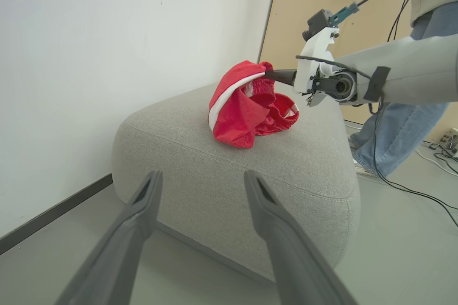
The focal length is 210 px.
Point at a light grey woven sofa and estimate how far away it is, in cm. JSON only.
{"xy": [309, 169], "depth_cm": 37.1}
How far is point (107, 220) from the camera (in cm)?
65.0
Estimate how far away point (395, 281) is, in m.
0.568
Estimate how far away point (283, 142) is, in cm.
42.3
